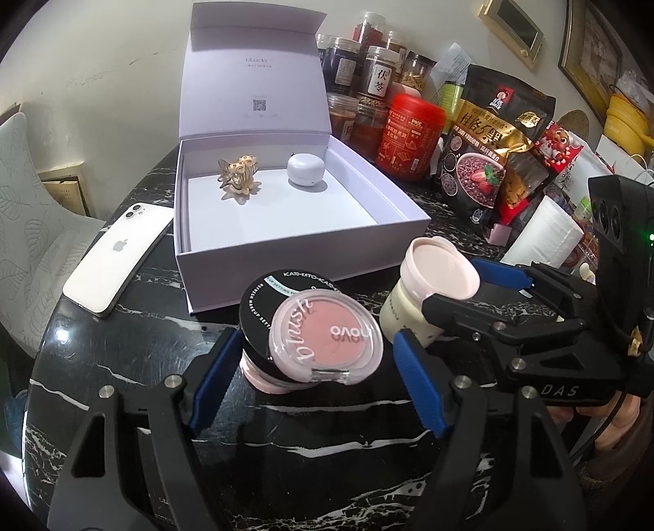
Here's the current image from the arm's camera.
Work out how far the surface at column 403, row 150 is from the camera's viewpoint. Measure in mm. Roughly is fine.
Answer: 383 millimetres.
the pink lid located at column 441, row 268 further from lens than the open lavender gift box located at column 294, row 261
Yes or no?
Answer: No.
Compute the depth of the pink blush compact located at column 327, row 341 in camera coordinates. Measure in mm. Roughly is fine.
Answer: 114 millimetres.
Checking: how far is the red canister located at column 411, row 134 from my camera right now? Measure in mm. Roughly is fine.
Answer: 360 millimetres.
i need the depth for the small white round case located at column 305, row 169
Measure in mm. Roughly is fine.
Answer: 303 millimetres.
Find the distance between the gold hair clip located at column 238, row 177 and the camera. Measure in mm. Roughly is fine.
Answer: 266 millimetres.
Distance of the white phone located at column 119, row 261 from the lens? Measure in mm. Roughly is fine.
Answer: 177 millimetres.
